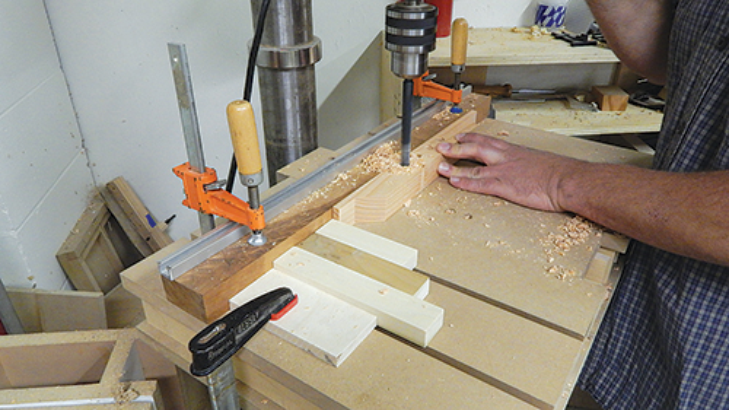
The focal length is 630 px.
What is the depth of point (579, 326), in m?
0.706
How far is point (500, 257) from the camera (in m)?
0.818
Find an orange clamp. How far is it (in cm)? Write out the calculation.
Location: (216, 199)
Endpoints: (172, 171), (264, 226)
Size in pixels = sqrt((264 - 172)^2 + (226 - 171)^2) = 107 px
Physical size: about 13.0 cm
Depth = focal length * physical size / size in pixels = 630 * 13.0 / 107 = 76.5 cm
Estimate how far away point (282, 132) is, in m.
1.118
